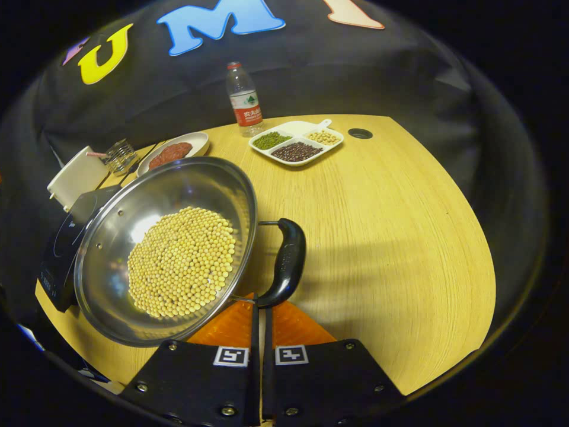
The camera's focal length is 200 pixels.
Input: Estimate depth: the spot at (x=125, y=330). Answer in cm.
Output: 10.5 cm
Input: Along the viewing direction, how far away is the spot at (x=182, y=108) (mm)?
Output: 446 mm
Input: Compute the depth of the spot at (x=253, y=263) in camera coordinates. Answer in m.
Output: 0.204 m
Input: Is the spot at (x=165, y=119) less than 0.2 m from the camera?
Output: No
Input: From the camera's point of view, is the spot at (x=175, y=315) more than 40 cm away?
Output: No
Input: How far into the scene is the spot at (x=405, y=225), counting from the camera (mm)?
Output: 205 mm
